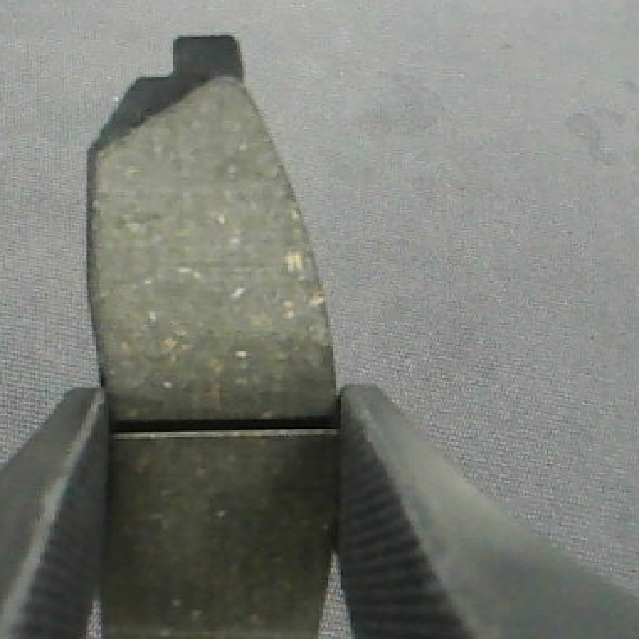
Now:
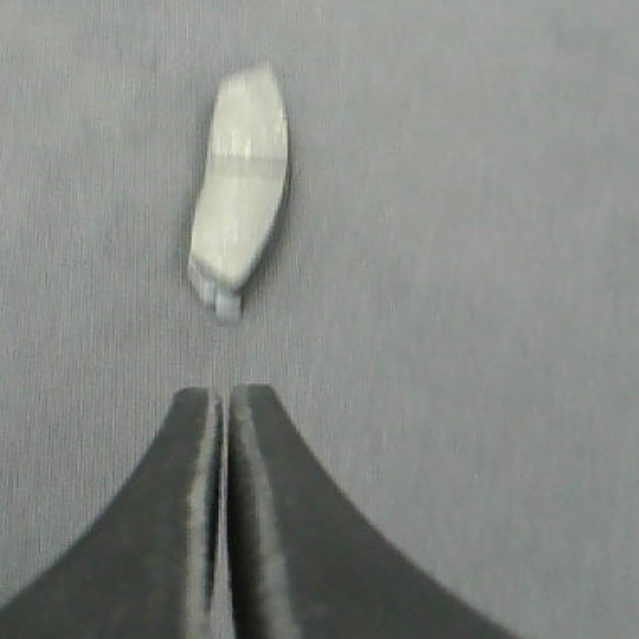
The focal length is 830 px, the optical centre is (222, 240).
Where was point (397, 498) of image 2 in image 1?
hidden
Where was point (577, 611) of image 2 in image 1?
hidden
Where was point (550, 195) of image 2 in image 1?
[332, 280]
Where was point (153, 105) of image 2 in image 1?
out of view
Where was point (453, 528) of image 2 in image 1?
hidden
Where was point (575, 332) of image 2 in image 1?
[357, 382]
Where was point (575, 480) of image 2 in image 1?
hidden
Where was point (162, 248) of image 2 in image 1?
out of view
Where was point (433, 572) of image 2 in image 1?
hidden
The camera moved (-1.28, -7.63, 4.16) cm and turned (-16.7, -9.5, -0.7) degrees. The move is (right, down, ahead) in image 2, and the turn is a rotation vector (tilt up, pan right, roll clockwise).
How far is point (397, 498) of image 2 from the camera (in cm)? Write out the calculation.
Match in image 1: hidden, so can't triangulate
Estimated depth ≈ 29.4 cm
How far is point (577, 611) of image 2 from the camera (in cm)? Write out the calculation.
Match in image 1: hidden, so can't triangulate
Estimated depth ≈ 27.5 cm
